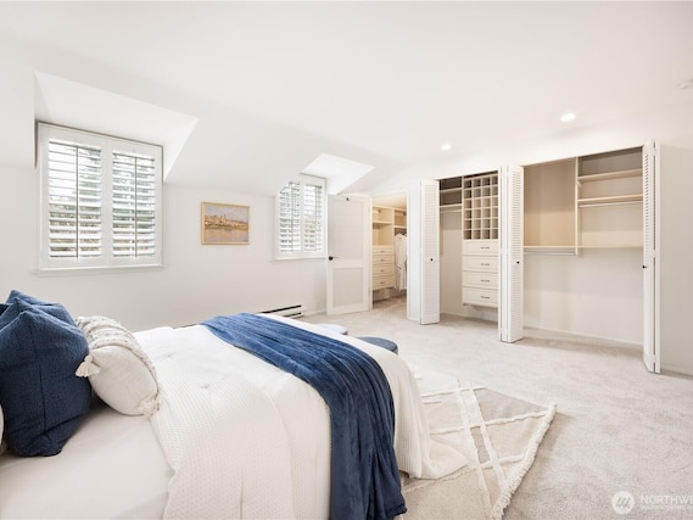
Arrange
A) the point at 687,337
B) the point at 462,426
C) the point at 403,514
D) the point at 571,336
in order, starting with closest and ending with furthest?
the point at 403,514 → the point at 462,426 → the point at 687,337 → the point at 571,336

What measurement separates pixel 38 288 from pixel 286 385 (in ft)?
10.4

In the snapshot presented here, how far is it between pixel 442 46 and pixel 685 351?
339 centimetres

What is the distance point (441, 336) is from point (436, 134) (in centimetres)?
246

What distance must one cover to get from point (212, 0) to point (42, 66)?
145 cm

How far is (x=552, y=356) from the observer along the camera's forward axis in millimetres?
3454

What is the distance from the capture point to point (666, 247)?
10.5ft

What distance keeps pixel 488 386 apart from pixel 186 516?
2.43 m

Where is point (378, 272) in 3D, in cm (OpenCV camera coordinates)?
(61, 24, 655)

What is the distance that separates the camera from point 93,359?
1.06 metres

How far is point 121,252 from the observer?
3.48 metres

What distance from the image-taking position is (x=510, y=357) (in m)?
3.43

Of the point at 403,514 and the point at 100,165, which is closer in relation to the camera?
the point at 403,514

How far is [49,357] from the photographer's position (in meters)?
0.96

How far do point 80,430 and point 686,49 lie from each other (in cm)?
402

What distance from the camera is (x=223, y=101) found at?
2.98 meters

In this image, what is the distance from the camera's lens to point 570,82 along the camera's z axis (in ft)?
9.15

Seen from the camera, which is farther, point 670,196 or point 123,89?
point 670,196

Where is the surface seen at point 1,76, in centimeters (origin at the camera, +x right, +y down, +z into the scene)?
(-241, -128, 222)

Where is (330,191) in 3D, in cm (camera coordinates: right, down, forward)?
(-29, -119, 578)

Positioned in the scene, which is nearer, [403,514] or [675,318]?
[403,514]

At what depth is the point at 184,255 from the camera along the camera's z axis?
399 centimetres

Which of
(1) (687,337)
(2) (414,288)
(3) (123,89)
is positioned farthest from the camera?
(2) (414,288)
